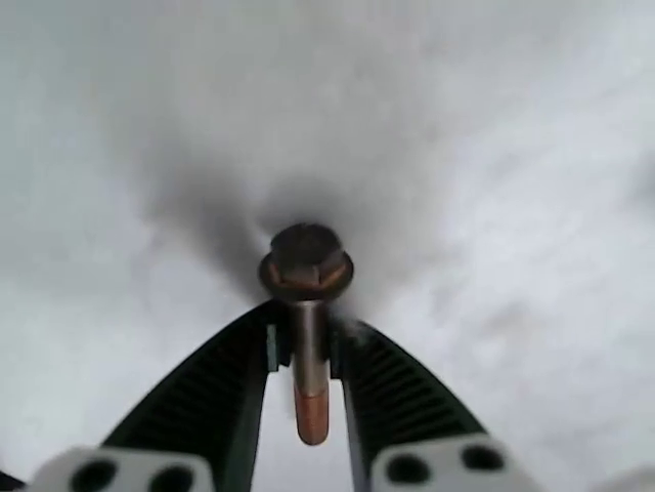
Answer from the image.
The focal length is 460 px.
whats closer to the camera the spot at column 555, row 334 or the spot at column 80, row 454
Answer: The closer one is the spot at column 80, row 454.
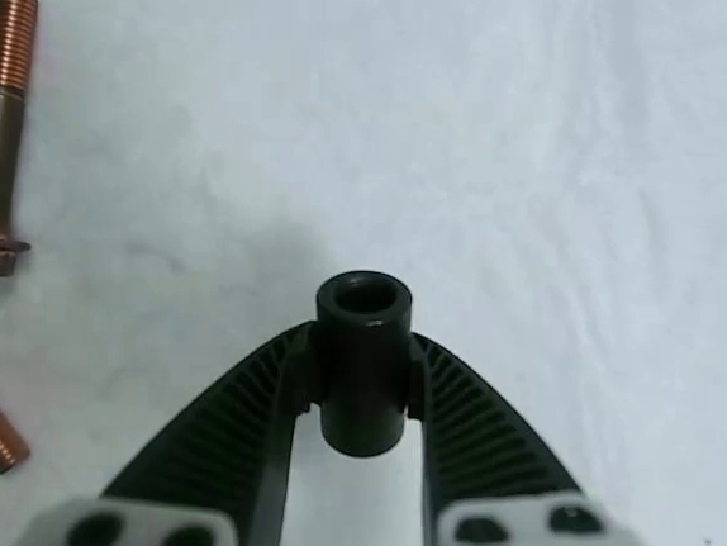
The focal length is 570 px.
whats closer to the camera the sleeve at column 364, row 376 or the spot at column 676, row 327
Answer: The closer one is the sleeve at column 364, row 376.
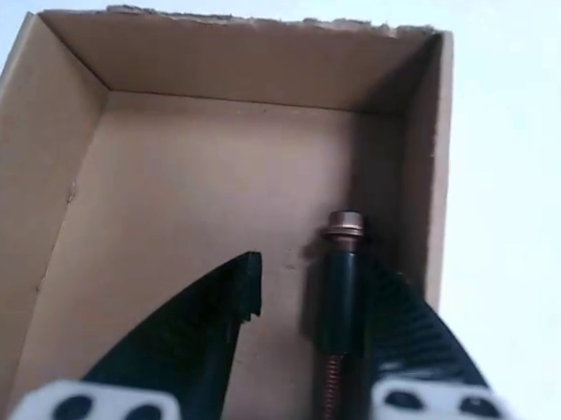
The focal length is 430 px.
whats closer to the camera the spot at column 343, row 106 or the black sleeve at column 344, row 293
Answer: The closer one is the black sleeve at column 344, row 293.
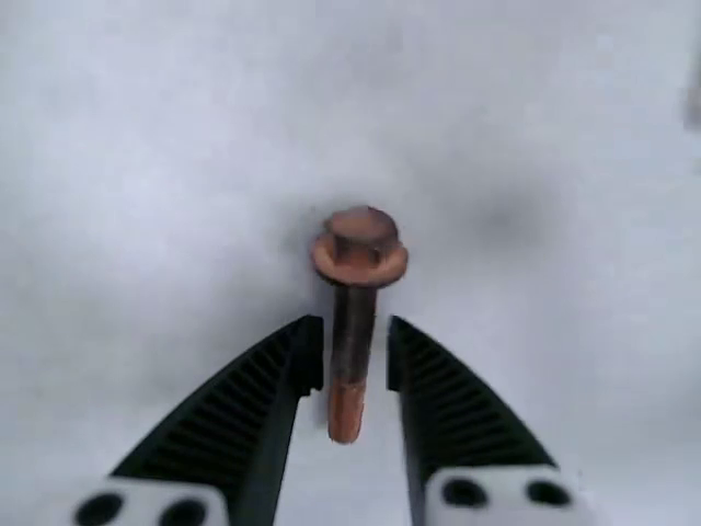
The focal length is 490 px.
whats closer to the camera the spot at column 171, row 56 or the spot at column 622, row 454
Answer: The closer one is the spot at column 171, row 56.
